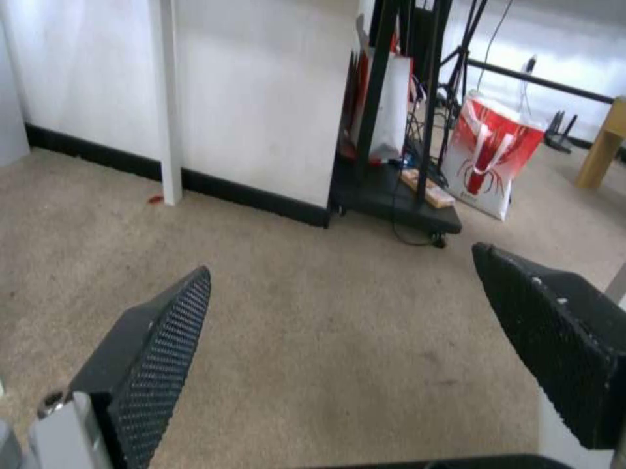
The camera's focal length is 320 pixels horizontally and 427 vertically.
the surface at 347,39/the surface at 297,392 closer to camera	The surface at 297,392
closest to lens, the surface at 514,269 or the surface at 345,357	The surface at 514,269
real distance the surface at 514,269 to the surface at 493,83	3019 millimetres
